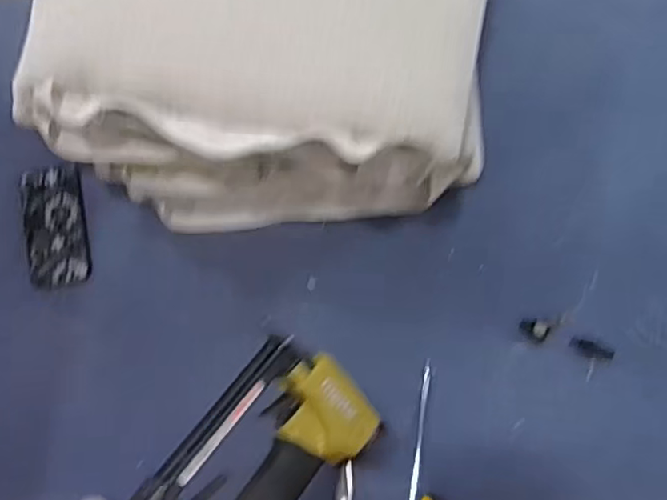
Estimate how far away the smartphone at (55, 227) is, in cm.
81.0
